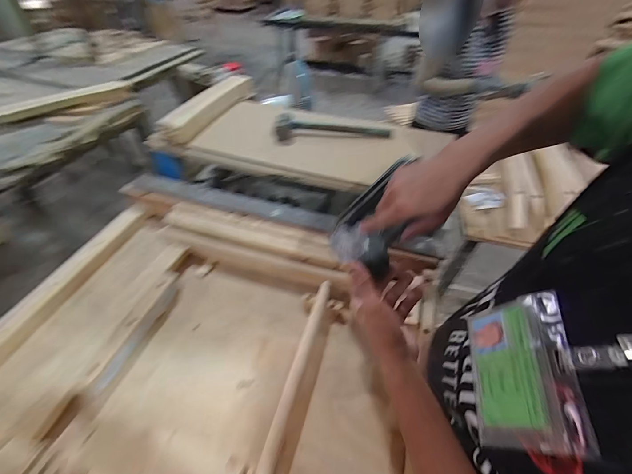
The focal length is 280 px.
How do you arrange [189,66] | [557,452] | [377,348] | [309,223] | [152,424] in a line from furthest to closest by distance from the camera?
[189,66] > [309,223] > [152,424] > [377,348] > [557,452]

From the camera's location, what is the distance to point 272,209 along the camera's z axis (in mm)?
682

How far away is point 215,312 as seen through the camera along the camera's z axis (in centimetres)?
58.5

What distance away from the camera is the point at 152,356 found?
51.6 cm

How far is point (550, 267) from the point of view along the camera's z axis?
239 mm

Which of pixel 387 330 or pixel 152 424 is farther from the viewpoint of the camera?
pixel 152 424

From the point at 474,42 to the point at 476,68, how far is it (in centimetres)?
10.3

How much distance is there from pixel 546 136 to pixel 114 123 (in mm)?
1402

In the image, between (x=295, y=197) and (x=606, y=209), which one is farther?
(x=295, y=197)

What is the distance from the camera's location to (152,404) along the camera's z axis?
0.464 m

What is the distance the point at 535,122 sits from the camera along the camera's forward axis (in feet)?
1.183

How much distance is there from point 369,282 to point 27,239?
7.153 ft

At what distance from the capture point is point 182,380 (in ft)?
1.614

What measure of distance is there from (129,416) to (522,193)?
1.196 m

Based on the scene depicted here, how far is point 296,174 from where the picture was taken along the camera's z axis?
683 millimetres

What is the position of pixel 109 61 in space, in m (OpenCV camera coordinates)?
(-1.107, -0.940, 1.509)

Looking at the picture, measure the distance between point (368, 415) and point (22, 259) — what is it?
2.129 metres

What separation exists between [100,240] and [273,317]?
44.4cm

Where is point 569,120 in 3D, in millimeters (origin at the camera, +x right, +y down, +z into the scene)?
(326, -150, 363)

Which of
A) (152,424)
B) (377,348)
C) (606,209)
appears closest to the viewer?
(606,209)

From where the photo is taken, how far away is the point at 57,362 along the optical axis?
49.3 cm

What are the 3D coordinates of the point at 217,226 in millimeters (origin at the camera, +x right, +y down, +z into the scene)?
(-228, -25, 650)

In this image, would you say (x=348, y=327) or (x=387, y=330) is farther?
(x=348, y=327)
